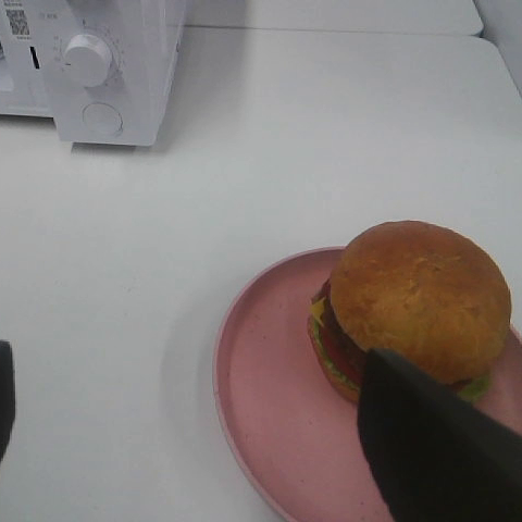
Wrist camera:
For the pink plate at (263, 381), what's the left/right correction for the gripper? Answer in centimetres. Looks like 4.4 cm right.
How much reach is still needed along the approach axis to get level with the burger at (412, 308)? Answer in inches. The burger at (412, 308) is 6.0 in ahead.
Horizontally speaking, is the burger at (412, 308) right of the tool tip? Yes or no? Yes
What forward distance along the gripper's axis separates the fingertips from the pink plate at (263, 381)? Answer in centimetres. The pink plate at (263, 381): 19.8 cm.
